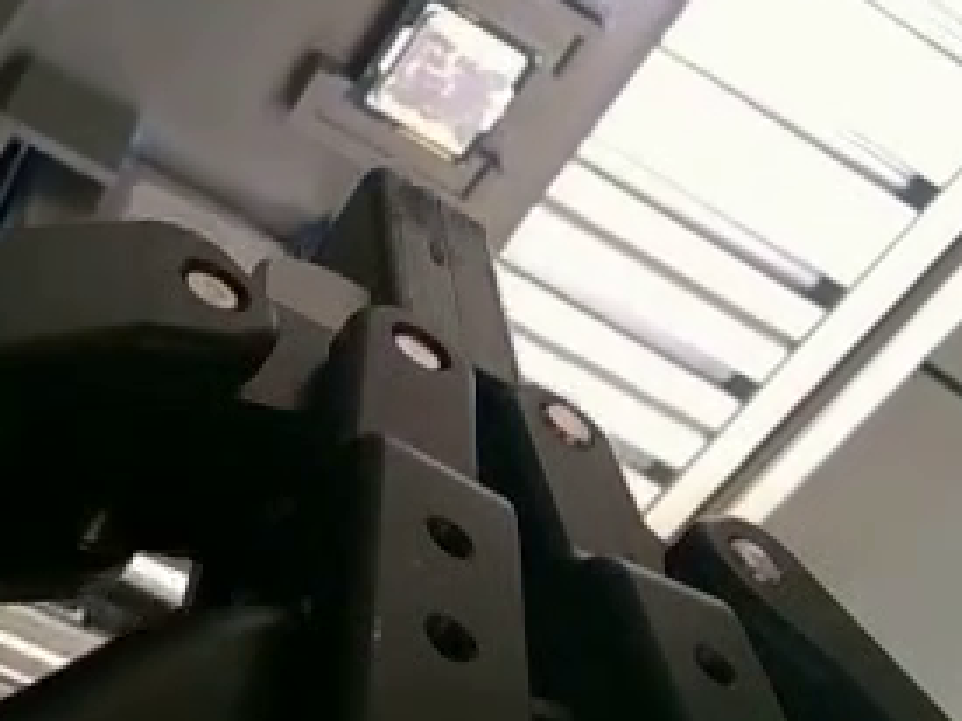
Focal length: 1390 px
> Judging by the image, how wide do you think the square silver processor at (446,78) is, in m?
0.034 m
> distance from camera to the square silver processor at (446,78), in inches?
13.9 in
